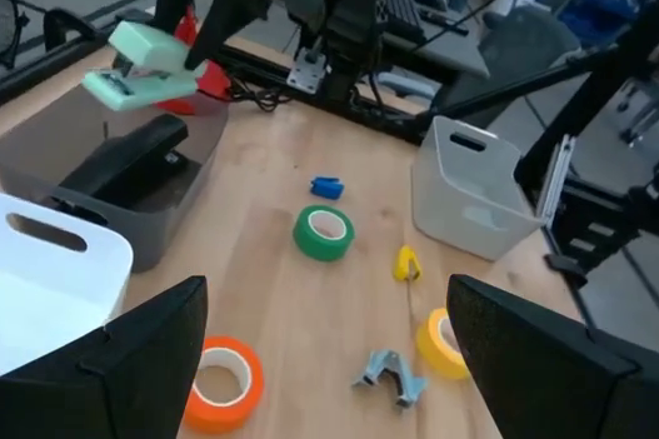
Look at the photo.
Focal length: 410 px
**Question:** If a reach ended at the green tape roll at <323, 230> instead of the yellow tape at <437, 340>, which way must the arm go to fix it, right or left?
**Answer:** right

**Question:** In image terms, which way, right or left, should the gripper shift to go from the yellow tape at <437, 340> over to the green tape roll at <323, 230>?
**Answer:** left

